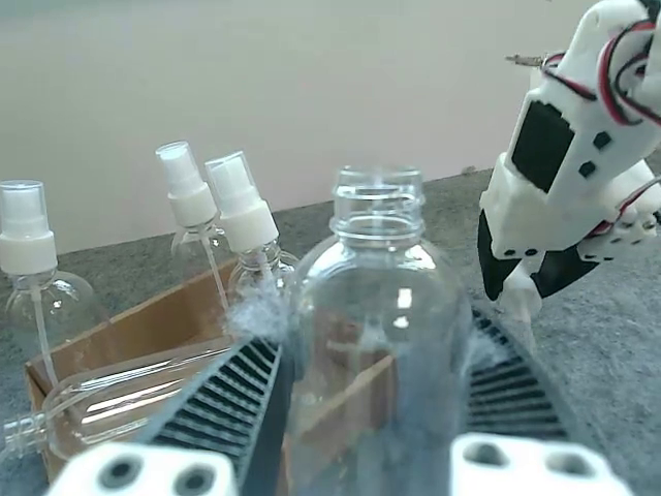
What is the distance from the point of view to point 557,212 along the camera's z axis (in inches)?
7.66

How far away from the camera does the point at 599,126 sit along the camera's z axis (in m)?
0.160

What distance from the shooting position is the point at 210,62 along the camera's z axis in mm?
401

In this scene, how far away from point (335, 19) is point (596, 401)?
1.132ft

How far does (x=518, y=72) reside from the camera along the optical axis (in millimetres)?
451

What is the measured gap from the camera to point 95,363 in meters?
0.277

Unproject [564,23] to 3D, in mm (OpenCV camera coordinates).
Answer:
(219, -209, 435)

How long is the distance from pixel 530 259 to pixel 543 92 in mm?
88

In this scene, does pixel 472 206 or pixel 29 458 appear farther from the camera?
pixel 472 206

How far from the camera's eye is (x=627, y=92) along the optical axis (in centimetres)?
15.1

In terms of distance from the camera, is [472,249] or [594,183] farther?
[472,249]

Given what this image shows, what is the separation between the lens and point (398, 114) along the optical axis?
17.69 inches

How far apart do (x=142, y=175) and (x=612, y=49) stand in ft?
1.286

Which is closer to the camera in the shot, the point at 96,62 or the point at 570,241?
the point at 570,241

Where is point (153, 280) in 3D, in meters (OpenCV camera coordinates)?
(-0.149, 0.028, 0.393)

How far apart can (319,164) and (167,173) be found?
9.33 inches

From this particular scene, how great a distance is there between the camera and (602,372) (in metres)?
0.257
